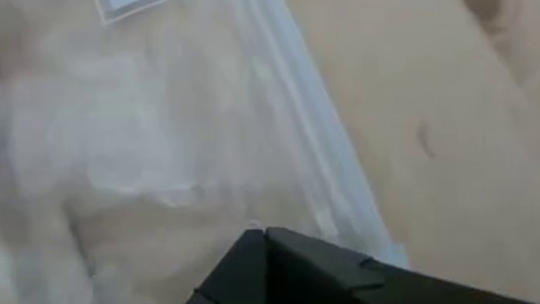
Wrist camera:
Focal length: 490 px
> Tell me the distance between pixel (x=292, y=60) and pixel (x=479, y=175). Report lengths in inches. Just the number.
2
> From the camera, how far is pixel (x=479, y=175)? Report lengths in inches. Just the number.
5
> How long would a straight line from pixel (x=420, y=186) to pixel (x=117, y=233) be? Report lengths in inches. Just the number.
3
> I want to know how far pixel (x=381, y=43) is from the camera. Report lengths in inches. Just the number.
5
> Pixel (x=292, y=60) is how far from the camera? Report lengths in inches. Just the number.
5
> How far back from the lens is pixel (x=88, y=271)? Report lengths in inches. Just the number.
4
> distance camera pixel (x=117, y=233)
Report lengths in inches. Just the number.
4
